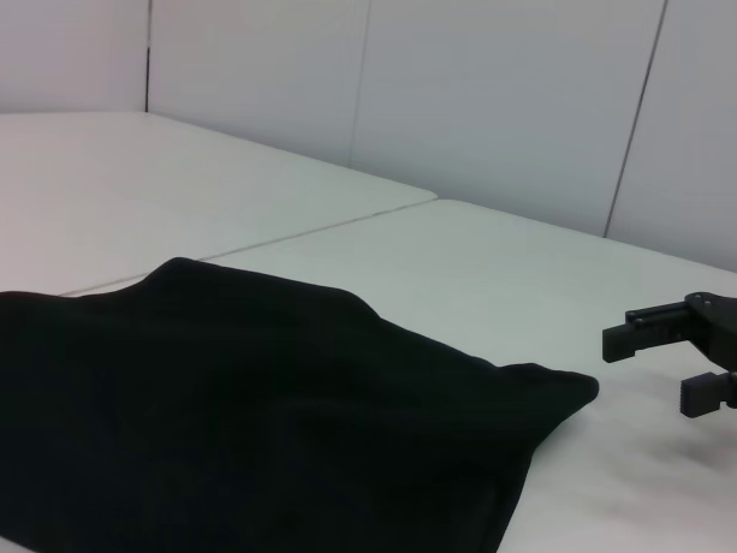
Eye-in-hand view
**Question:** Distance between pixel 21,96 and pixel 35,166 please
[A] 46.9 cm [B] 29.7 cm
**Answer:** B

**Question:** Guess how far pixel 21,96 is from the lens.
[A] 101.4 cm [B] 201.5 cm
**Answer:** A

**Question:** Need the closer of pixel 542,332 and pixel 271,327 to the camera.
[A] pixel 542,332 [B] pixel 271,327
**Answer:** B

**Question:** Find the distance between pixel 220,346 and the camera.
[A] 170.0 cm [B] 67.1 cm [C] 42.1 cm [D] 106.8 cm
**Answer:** C

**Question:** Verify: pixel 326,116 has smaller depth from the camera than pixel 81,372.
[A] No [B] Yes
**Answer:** A

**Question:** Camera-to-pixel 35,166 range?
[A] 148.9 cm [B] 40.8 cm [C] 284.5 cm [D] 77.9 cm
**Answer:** D

